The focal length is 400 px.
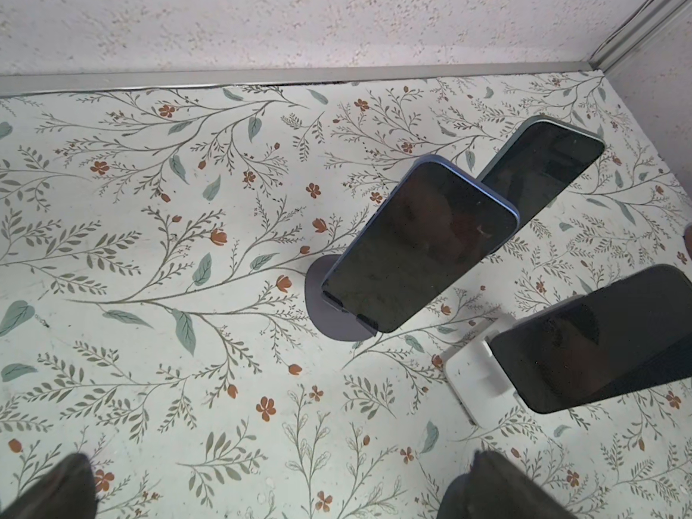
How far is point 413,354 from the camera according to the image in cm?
40.1

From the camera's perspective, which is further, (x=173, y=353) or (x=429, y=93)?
(x=429, y=93)

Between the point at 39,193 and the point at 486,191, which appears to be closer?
the point at 486,191

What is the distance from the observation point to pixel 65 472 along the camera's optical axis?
78 millimetres

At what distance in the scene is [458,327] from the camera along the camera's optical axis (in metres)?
0.434

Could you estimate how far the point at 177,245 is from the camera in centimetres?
34.8

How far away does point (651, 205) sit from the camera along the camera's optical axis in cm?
64.6

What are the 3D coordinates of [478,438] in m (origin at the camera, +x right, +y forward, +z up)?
(0.118, 0.395, -0.154)

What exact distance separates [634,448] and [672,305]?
0.228 meters

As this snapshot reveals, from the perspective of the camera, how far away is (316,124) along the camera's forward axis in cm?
46.5

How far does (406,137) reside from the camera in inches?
20.18

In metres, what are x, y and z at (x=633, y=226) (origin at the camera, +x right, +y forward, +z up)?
(0.385, 0.610, 0.043)

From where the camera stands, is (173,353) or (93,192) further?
(93,192)

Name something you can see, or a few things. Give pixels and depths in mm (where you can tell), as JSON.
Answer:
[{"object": "blue-edged phone", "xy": [419, 246], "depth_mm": 280}, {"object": "round purple stand", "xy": [332, 313]}, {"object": "white stand", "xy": [475, 382], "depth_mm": 408}]

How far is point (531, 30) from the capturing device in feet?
2.161

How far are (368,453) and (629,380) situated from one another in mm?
204

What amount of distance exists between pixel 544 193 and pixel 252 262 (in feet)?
0.884

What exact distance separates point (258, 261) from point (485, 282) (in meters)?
0.256
